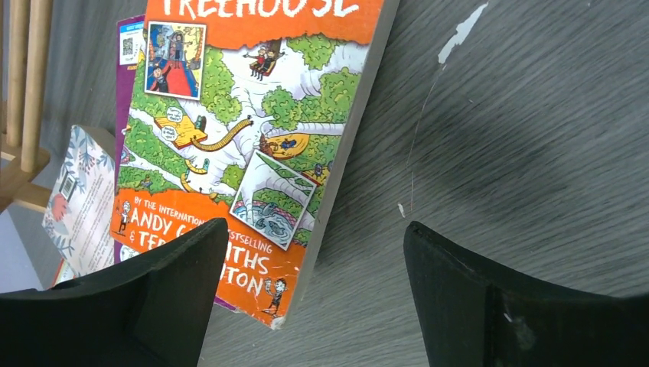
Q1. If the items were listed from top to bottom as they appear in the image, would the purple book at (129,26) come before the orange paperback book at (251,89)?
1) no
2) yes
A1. 2)

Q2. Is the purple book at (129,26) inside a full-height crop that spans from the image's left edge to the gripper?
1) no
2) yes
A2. 2)

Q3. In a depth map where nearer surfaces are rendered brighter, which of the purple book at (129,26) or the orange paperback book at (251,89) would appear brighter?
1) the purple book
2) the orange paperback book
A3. 2)

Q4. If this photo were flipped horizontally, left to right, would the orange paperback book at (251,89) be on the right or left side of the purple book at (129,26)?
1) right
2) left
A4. 2)

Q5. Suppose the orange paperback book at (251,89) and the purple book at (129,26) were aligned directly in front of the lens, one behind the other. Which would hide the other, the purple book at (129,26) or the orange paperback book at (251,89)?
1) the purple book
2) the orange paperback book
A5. 2)

